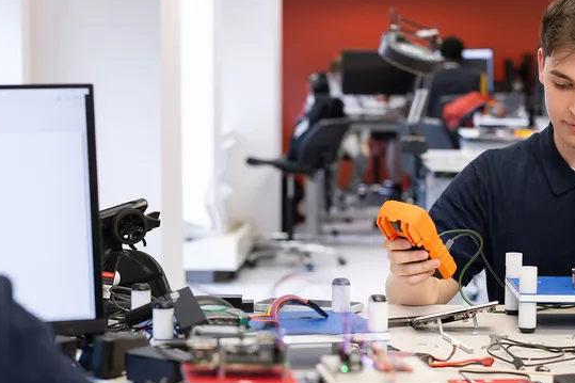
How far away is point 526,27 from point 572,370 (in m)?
10.8

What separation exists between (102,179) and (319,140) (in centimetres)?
376

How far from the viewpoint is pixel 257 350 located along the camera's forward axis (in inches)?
43.1

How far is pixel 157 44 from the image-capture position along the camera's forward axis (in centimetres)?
326

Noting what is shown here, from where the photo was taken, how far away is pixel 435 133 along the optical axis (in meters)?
6.18

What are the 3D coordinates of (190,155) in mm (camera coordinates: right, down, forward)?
(-568, -211, 6355)

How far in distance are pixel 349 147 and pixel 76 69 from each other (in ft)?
21.1

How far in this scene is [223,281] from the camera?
247 inches

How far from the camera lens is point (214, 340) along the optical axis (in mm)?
1122

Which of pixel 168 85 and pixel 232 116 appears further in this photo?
pixel 232 116

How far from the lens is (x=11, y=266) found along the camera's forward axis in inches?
54.5

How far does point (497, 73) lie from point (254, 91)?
479 cm

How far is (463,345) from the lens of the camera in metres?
1.66

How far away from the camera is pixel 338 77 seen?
33.3ft

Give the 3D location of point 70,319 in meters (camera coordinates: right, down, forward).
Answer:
(-0.29, 0.17, 1.42)

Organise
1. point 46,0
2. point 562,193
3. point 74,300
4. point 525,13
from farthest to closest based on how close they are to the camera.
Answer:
1. point 525,13
2. point 46,0
3. point 562,193
4. point 74,300

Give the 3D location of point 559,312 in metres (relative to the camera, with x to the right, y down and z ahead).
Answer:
(0.49, 0.22, 1.91)

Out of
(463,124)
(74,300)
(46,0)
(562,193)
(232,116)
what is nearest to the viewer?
(74,300)

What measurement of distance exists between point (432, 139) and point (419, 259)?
175 inches

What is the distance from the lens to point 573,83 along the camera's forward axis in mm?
2005

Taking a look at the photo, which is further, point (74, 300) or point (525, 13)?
point (525, 13)

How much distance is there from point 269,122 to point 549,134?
18.4 feet

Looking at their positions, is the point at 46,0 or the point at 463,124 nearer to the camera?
the point at 46,0
